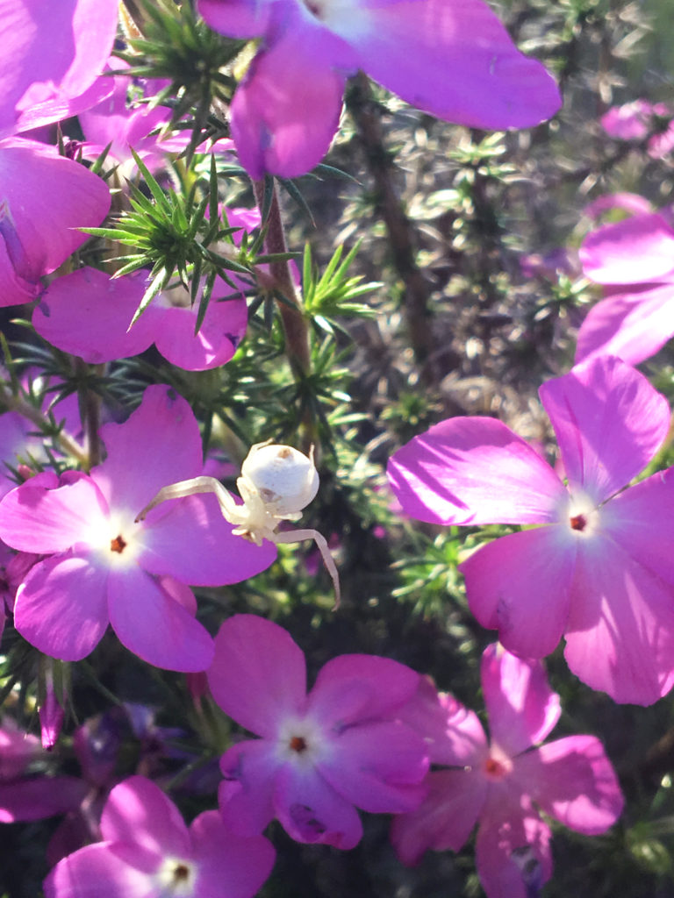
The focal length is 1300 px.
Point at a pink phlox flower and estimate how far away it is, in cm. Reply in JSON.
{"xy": [312, 737], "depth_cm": 14.1}
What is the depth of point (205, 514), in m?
0.12
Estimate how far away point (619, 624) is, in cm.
12.4
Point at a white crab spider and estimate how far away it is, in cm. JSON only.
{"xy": [263, 498], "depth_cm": 10.9}
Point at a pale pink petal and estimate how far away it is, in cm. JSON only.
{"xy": [474, 476], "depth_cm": 12.7}
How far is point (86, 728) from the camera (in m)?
0.14
